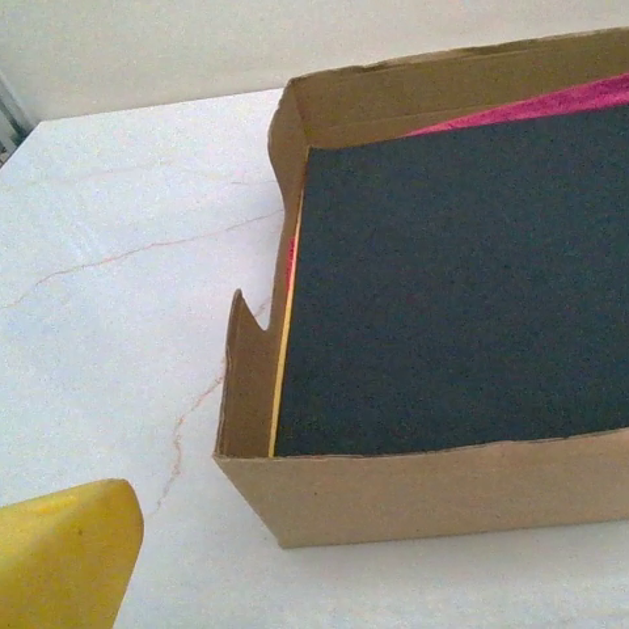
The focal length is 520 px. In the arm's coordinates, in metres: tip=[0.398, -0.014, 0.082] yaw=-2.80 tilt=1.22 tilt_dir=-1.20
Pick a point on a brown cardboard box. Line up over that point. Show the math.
Brown cardboard box: at (592, 477)
Going straight down, the gripper lands at: (419, 610)
Gap right in the picture ~ 0.046 m
Gap up in the picture ~ 0.018 m
Picture right, in the arm's axes = (cos(yaw), sin(yaw)) = (cos(-2.80), sin(-2.80)) = (-0.942, -0.335)
Picture up, in the arm's axes = (-sin(yaw), cos(yaw)) = (0.335, -0.942)
Move = gap right * picture right + gap up * picture up = 0.046 * (-0.942, -0.335) + 0.018 * (0.335, -0.942) = (-0.037, -0.032) m
New position = tip + move = (0.398, -0.014) + (-0.037, -0.032) = (0.361, -0.046) m
Length of the move = sqrt((-0.037)**2 + (-0.032)**2) = 0.049 m
Lined up already (within 0.02 m)? 0.049 >= 0.02, so no
